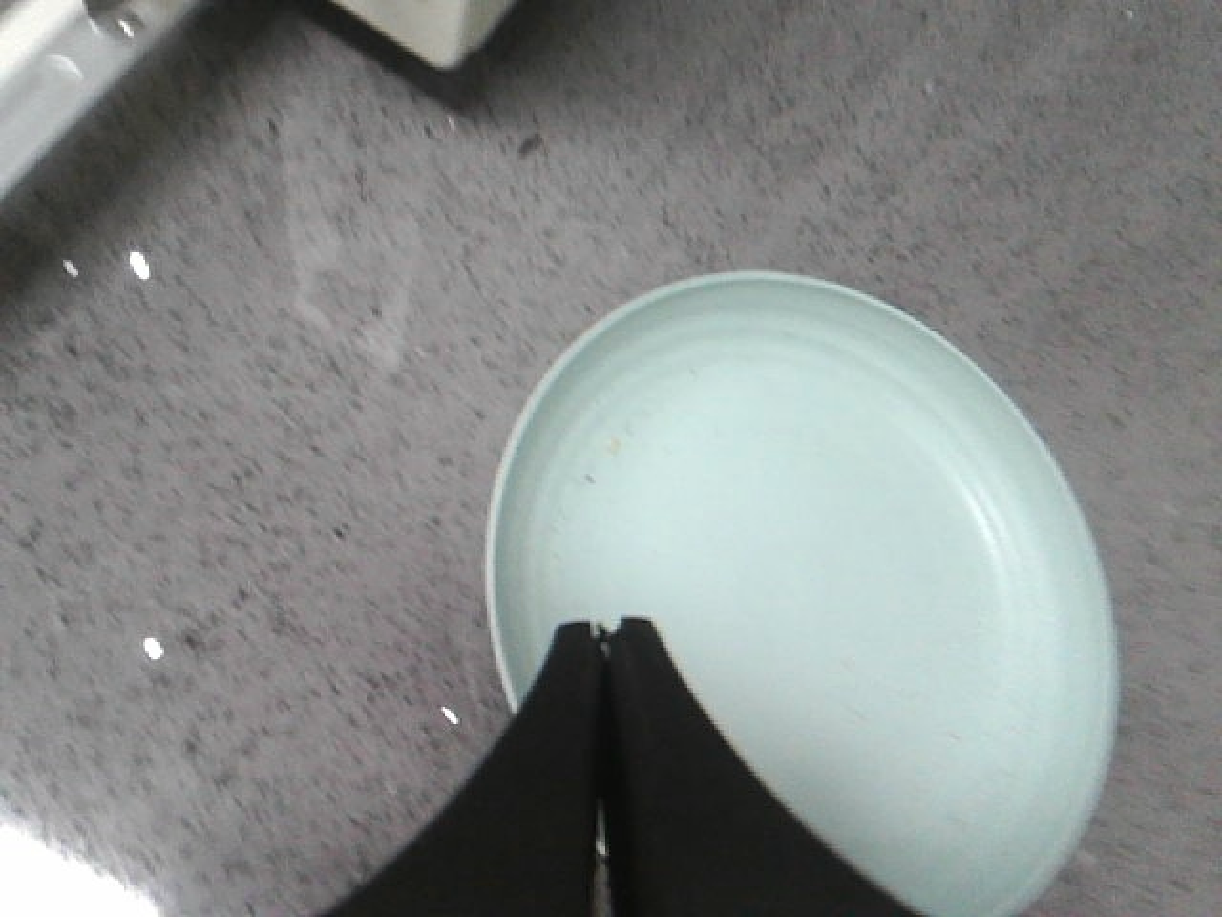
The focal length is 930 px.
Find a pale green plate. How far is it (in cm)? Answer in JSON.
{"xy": [760, 467], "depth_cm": 31.1}
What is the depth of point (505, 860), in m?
0.07
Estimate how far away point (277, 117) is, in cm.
30.5
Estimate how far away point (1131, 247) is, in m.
0.40
